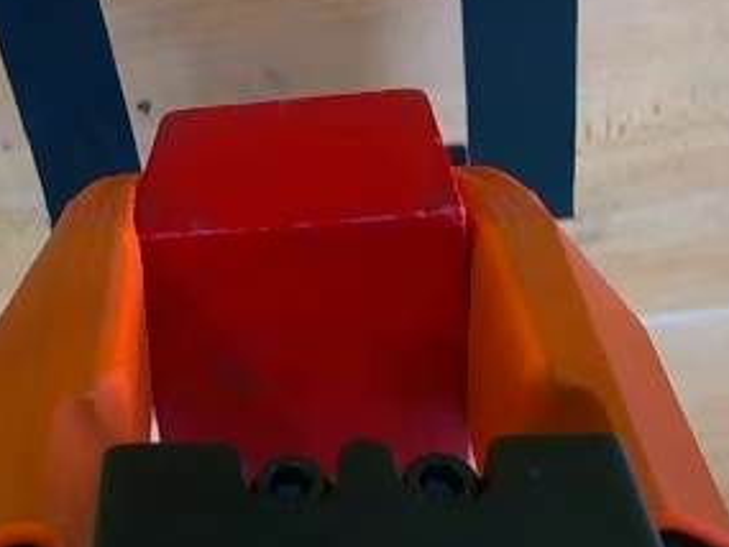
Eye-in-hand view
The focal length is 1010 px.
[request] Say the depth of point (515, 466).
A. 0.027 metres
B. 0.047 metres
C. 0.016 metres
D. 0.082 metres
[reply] D. 0.082 metres
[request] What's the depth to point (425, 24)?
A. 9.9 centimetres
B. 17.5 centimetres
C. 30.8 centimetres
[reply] B. 17.5 centimetres
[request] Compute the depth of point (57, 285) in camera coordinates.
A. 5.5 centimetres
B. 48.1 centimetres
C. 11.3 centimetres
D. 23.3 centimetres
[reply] C. 11.3 centimetres
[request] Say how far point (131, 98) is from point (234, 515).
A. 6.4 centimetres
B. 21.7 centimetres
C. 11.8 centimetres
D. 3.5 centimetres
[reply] C. 11.8 centimetres
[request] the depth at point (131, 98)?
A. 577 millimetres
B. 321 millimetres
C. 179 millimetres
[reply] C. 179 millimetres
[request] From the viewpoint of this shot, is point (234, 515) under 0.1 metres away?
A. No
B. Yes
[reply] B. Yes
